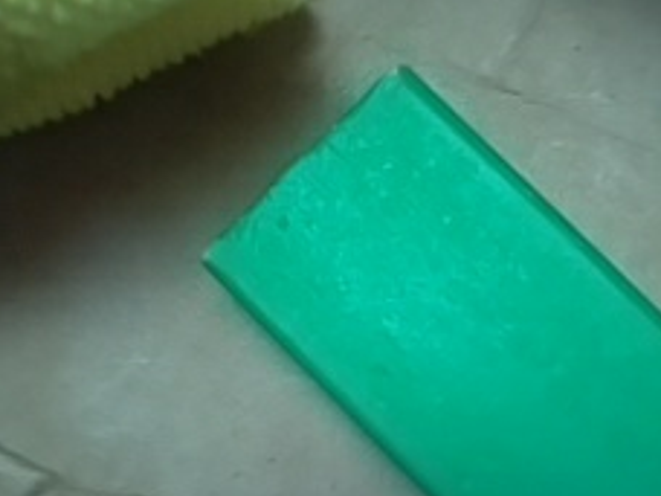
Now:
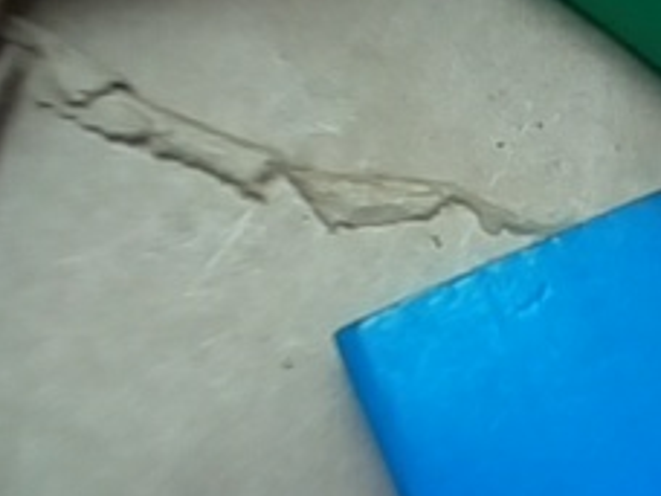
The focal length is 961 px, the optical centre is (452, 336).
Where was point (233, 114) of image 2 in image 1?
[20, 432]
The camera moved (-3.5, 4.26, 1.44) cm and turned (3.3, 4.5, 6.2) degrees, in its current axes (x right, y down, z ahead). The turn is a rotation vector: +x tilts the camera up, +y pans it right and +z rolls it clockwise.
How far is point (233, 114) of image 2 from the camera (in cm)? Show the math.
Match in image 1: (20, 432)
Lens distortion: too large to triangulate
Estimated depth: about 8.7 cm
